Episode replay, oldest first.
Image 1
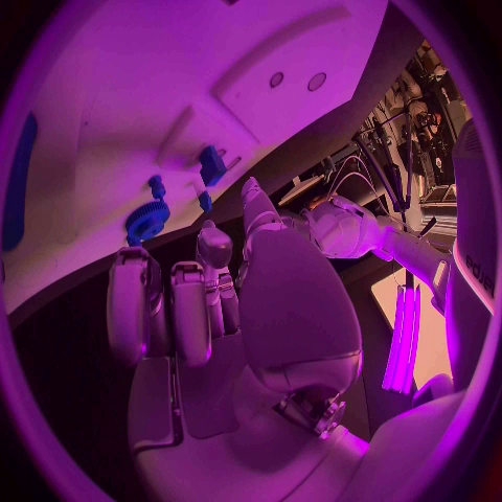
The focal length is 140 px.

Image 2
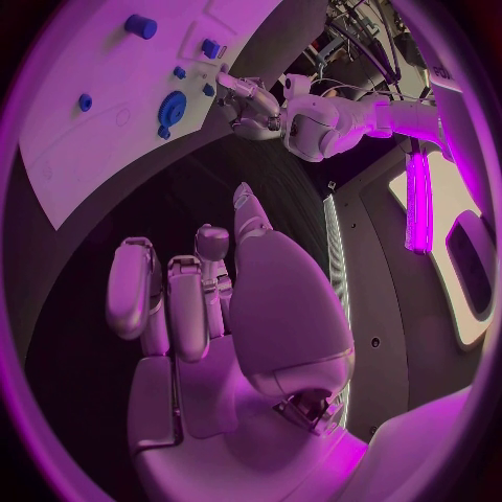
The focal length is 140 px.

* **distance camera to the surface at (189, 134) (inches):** 13
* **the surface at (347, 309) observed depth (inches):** 45
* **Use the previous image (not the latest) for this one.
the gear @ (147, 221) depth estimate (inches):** 6
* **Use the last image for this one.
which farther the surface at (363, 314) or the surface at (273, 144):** surface at (273, 144)
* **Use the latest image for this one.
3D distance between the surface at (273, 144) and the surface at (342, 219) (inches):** 56
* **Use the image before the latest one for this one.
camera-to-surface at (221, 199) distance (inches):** 12
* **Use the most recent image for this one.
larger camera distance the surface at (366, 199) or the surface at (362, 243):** surface at (366, 199)
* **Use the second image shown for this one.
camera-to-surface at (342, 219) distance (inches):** 76
